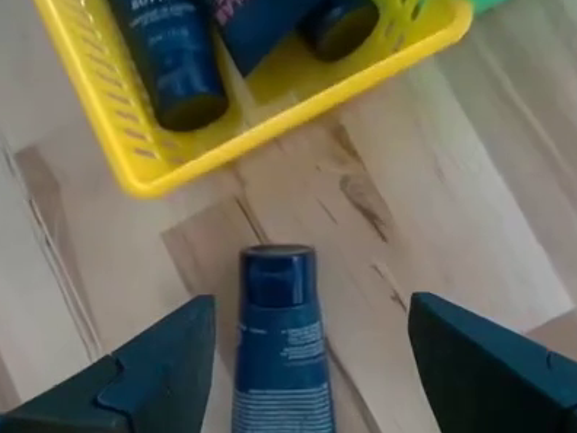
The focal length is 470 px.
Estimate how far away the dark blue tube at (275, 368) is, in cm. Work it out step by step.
Physical span ≈ 3.3 cm
Opposite edges: (236, 368), (327, 368)
Span in pixels = 327 − 236 = 91 px
Distance = focal length × physical span ÷ span in pixels = 470 × 3.3 ÷ 91 = 17.0 cm
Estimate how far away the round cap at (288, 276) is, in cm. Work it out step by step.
Physical span ≈ 2.6 cm
Opposite edges: (242, 276), (315, 276)
Span in pixels = 315 − 242 = 73 px
Distance = focal length × physical span ÷ span in pixels = 470 × 2.6 ÷ 73 = 16.7 cm
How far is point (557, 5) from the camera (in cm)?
18.3
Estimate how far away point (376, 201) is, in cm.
18.7
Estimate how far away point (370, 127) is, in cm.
18.9
